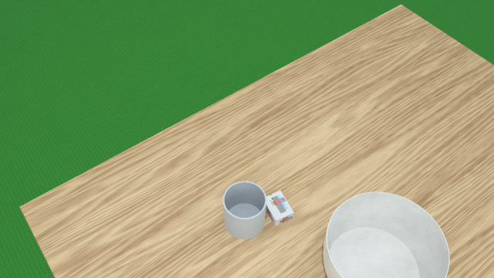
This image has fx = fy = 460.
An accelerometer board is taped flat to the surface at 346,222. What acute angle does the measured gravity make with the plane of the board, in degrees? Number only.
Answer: 13
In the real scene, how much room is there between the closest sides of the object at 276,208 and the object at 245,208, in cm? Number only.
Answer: 1.0
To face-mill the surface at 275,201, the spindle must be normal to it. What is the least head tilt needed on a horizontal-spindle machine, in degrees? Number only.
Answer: 90
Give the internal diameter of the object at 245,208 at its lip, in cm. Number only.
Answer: 9.3
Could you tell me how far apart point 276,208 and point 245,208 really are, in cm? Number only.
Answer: 8.0
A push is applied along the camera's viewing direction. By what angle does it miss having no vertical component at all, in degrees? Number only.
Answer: 52
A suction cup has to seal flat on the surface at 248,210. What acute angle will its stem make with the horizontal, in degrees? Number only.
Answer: 90
